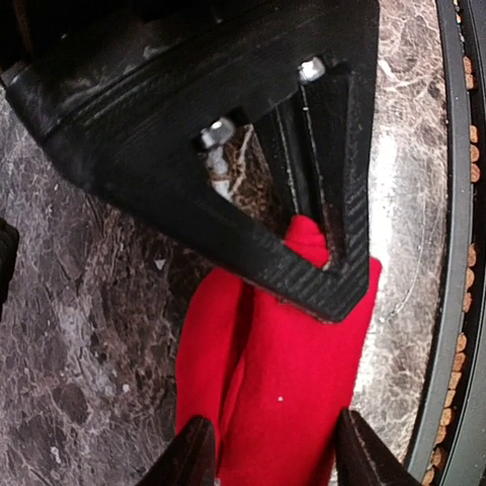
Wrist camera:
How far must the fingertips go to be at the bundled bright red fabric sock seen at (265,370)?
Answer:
1.9 centimeters.
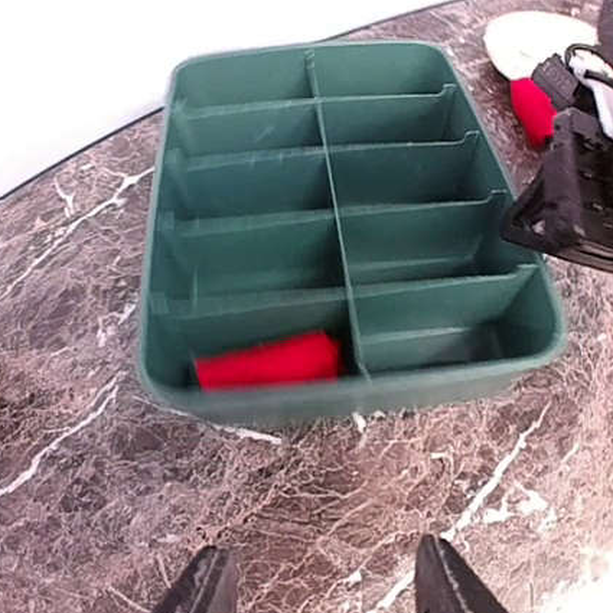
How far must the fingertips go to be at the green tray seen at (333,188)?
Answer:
29.3 centimeters.
